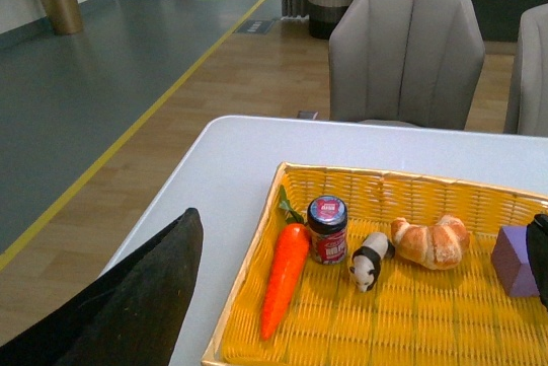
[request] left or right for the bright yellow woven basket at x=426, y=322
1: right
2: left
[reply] 1
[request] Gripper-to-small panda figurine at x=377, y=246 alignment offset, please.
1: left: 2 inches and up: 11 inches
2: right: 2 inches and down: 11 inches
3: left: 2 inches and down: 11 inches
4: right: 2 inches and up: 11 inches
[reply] 2
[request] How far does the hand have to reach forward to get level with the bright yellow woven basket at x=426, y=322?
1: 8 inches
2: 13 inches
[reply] 1
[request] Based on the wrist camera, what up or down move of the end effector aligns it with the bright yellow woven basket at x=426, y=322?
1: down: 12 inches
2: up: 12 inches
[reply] 1
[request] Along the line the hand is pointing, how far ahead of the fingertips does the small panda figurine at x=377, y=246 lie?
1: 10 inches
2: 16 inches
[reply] 1
